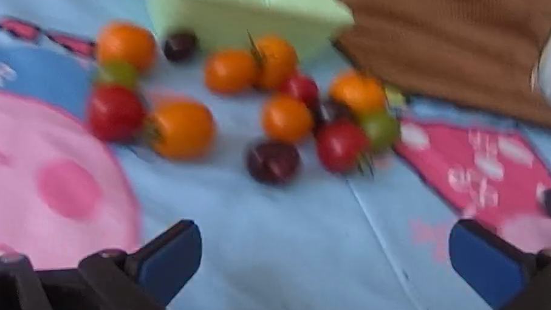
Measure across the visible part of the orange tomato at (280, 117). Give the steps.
Physical size ≈ 2.9 cm
Opposite edges: (262, 113), (313, 125)
Size in the image = sqrt((313 - 262)^2 + (125 - 113)^2) = 52 px
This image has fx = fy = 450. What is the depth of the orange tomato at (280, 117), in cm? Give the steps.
Depth = focal length * physical size / size in the image = 450 * 2.9 / 52 = 25.1 cm
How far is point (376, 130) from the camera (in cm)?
28.3
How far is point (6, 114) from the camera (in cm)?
17.9
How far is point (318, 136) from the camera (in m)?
0.271
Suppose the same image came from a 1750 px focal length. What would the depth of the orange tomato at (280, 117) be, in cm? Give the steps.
Depth = focal length * physical size / size in the image = 1750 * 2.9 / 52 = 97.6 cm
